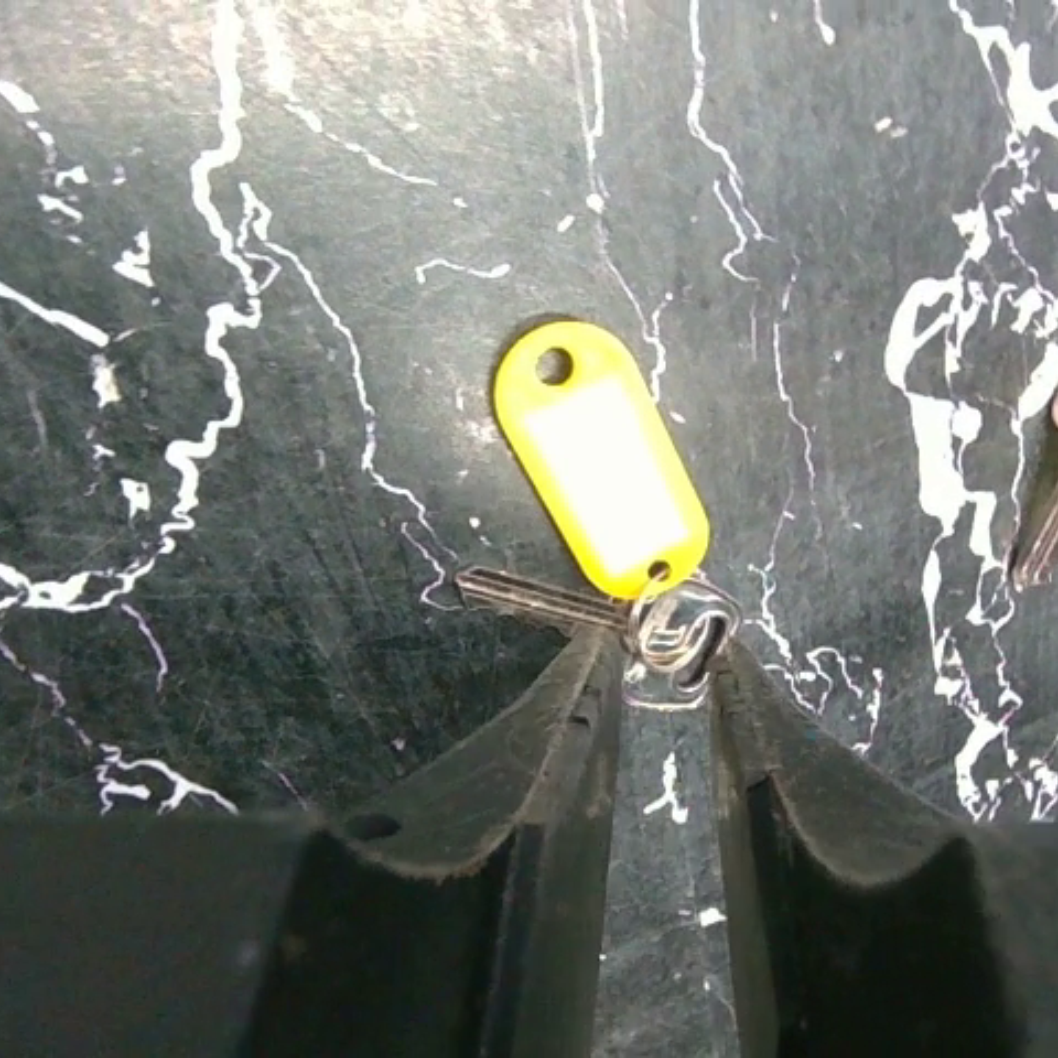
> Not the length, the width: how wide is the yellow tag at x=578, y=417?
Approx. 2 cm
